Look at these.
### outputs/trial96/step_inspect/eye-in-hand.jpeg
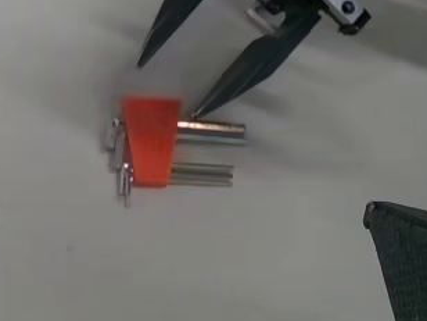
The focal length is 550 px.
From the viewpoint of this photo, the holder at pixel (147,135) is 0.242 meters away.
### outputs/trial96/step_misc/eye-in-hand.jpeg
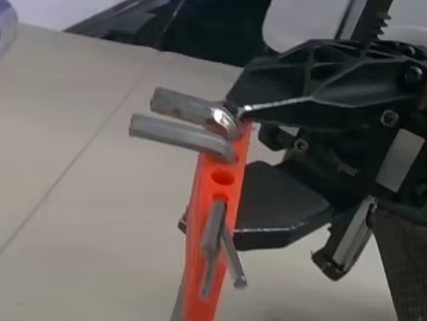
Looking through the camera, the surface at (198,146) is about 0.114 meters away.
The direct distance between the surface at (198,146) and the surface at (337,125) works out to 0.050 meters.
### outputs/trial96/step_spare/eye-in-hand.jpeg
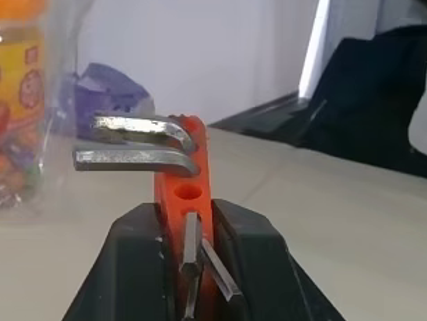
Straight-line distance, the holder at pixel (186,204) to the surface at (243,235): 0.011 meters.
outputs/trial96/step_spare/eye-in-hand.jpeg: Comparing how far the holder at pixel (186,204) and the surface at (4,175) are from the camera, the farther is the surface at (4,175).
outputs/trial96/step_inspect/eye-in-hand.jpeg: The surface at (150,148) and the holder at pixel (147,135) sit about 0.007 meters from each other.
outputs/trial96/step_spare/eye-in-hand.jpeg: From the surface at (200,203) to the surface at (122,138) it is 0.017 meters.
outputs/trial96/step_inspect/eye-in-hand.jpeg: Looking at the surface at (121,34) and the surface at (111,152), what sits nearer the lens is the surface at (111,152).
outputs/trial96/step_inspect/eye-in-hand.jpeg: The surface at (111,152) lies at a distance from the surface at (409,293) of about 0.165 meters.
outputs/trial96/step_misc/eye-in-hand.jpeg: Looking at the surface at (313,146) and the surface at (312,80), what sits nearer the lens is the surface at (312,80).
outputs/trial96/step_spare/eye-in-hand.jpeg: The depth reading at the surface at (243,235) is 0.078 meters.
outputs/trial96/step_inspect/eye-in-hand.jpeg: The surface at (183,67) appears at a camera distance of 0.277 meters.
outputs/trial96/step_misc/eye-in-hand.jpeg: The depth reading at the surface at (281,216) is 0.153 meters.
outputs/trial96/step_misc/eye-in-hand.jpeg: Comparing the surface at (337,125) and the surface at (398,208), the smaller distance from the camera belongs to the surface at (398,208).
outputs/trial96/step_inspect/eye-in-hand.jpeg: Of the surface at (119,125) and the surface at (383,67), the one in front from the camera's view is the surface at (119,125).
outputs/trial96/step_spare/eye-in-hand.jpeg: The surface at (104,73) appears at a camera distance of 0.699 meters.
